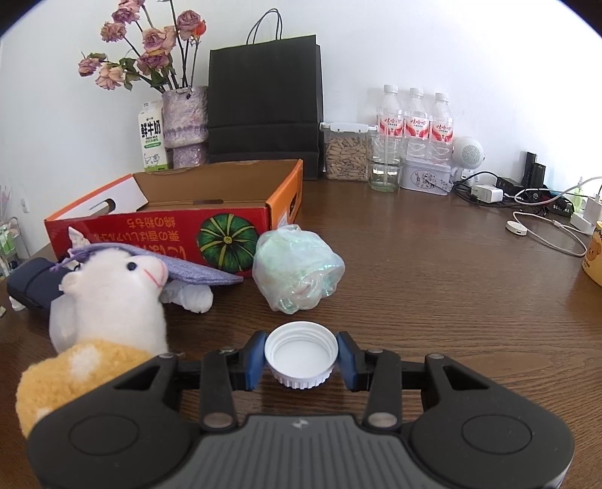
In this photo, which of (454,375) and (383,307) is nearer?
(454,375)

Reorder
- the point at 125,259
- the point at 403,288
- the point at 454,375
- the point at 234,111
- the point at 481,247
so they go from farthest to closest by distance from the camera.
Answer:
the point at 234,111 > the point at 481,247 > the point at 403,288 > the point at 125,259 > the point at 454,375

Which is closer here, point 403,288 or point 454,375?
point 454,375

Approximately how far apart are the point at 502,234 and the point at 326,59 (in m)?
0.55

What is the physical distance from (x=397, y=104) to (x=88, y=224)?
0.63 m

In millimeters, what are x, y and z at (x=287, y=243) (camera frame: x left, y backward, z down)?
(10, -201, -20)

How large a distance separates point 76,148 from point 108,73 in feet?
1.86

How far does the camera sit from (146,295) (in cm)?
13.4

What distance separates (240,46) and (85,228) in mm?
515

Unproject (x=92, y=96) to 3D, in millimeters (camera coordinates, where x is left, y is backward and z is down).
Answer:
(747, -633, -624)

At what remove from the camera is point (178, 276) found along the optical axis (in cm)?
16.8

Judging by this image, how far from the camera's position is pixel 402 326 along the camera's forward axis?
0.20 meters

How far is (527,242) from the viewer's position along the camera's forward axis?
1.120 ft

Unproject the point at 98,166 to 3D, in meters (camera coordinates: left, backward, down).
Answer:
(0.754, -0.778, -0.390)

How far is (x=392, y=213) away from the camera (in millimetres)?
414

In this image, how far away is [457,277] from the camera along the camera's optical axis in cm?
26.0

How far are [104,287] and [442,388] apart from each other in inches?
6.17

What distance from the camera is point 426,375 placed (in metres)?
0.08

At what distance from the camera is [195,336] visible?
0.649 feet

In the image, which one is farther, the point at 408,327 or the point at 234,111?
the point at 234,111

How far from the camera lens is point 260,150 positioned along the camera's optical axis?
1.892 ft

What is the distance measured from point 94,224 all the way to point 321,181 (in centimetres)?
44.9

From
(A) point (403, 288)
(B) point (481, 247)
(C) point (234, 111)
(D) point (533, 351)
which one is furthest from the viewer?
(C) point (234, 111)
